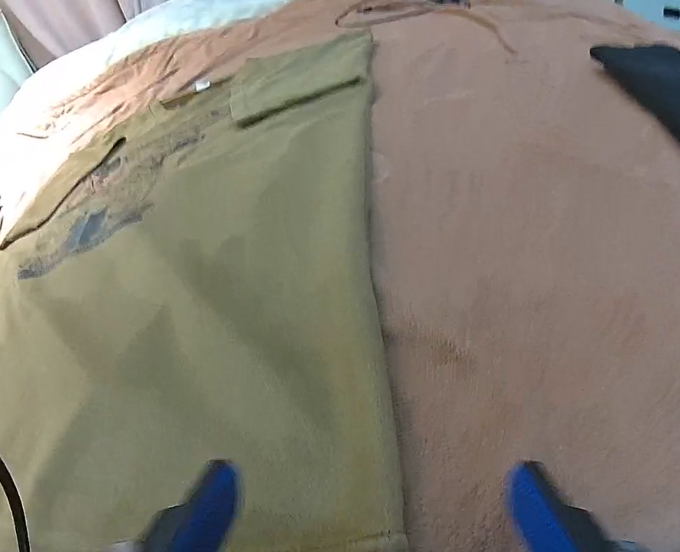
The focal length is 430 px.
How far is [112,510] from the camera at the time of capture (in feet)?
0.531

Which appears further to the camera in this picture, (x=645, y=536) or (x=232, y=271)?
(x=232, y=271)

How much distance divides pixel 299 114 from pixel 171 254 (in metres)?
0.202

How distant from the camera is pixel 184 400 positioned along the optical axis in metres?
0.194

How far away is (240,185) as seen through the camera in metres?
0.332

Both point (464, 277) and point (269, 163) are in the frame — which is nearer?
point (464, 277)

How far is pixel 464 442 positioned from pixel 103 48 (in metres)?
1.422

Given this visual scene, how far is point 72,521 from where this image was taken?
6.41 inches

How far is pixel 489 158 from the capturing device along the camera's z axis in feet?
0.909

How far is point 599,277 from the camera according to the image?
183 mm

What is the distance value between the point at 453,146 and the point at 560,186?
0.087 m

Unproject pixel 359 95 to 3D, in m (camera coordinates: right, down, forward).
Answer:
(0.016, -0.181, 0.411)

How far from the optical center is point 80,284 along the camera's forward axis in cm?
31.1

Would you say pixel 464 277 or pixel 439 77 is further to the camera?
pixel 439 77

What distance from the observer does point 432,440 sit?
0.505 feet

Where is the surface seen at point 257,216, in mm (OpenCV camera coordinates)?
(-55, -41, 290)

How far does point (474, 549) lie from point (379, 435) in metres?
0.055

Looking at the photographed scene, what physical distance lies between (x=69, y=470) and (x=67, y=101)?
119.3 cm

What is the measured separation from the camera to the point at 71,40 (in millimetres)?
1373

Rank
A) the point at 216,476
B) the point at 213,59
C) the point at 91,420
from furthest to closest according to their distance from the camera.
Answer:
the point at 213,59
the point at 91,420
the point at 216,476

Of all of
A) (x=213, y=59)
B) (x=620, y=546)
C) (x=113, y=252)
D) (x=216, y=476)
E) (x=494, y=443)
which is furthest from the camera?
(x=213, y=59)

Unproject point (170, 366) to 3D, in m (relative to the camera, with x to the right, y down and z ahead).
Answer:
(-0.089, 0.044, 0.213)

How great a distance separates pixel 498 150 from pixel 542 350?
167 mm
